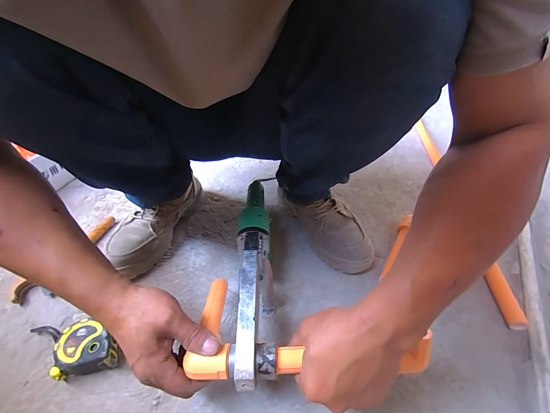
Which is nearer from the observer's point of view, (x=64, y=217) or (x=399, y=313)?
(x=399, y=313)

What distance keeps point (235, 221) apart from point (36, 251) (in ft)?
1.249

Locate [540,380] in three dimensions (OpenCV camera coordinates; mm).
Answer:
(345, 225, 350)

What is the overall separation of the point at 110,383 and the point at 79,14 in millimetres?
428

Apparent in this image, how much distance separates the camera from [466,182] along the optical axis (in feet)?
0.812

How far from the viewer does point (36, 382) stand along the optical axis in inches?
14.71

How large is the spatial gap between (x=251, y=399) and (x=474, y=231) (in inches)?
12.90

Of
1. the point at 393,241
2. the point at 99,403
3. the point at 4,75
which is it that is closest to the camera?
the point at 4,75

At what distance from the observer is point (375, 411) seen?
33.7 cm

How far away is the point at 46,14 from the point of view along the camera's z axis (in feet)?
0.527

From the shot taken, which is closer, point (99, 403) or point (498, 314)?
point (99, 403)

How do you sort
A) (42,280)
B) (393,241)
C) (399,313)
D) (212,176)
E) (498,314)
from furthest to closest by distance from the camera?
(212,176) > (393,241) > (498,314) > (42,280) > (399,313)

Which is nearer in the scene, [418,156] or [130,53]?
[130,53]

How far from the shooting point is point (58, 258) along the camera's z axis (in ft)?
0.919

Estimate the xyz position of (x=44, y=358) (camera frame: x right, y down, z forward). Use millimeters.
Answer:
(-338, 223, 397)

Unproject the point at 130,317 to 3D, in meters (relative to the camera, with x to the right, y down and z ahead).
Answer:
(-0.149, 0.114, 0.278)

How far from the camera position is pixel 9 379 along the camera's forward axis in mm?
375

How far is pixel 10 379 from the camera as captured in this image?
37.5 centimetres

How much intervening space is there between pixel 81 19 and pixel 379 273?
0.510m

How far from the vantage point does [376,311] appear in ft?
0.805

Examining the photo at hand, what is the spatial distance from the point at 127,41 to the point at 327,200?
1.368 feet

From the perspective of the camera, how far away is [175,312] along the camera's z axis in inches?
11.12

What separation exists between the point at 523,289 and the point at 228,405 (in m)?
0.508
